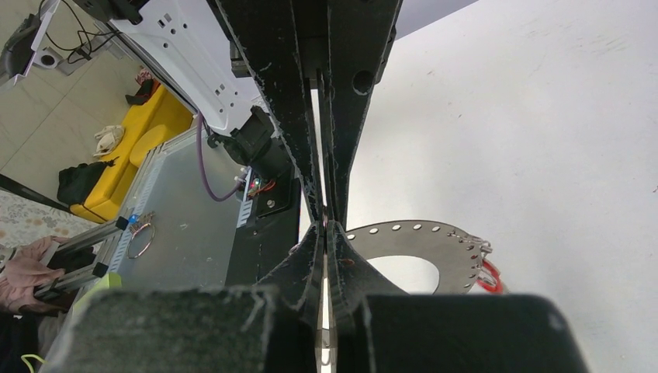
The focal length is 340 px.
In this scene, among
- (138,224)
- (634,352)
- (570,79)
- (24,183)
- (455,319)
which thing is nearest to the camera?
(455,319)

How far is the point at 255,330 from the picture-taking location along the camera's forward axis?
31mm

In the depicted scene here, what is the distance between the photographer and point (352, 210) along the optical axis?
493 millimetres

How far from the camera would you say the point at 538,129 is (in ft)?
1.37

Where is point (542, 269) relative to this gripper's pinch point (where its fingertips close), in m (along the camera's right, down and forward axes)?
(0.212, 0.061, 0.179)

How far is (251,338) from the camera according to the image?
0.03 meters

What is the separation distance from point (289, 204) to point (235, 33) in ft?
1.51

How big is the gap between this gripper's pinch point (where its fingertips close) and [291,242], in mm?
372

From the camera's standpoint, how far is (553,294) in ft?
1.02

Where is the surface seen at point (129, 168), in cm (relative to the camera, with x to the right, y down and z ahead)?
(-140.3, -14.8, 234.0)

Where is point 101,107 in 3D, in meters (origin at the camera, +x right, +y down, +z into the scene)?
(-1.875, -0.671, 2.726)

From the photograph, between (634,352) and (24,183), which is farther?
(24,183)

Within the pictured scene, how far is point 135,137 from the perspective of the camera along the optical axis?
2463mm

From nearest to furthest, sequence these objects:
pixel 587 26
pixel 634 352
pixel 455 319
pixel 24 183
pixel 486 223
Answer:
pixel 455 319 → pixel 634 352 → pixel 486 223 → pixel 587 26 → pixel 24 183

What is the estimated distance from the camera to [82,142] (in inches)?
99.19

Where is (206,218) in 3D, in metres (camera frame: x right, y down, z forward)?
(-0.247, 0.059, 0.668)

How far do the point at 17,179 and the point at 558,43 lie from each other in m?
2.82

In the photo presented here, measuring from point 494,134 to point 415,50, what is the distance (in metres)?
0.29

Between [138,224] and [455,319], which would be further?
[138,224]

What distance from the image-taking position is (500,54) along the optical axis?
20.85 inches

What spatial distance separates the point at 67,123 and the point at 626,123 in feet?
10.18

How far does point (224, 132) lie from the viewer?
537 millimetres

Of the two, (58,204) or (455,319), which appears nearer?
(455,319)

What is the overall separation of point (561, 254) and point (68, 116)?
310.6cm

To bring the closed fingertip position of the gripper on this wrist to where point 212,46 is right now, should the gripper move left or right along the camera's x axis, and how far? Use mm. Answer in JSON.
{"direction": "left", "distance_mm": 164}

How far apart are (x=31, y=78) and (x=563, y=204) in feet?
10.21

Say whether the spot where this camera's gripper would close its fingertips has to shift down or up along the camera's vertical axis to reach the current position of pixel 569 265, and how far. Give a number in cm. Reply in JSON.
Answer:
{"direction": "down", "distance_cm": 5.5}
